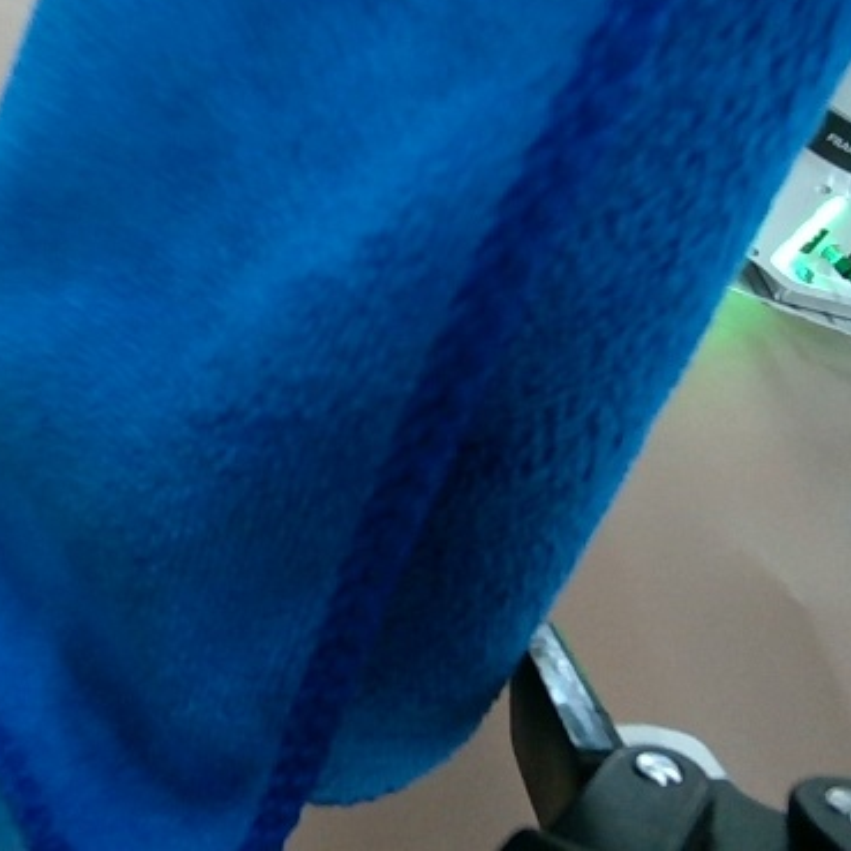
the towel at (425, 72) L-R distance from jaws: 1.0 inches right
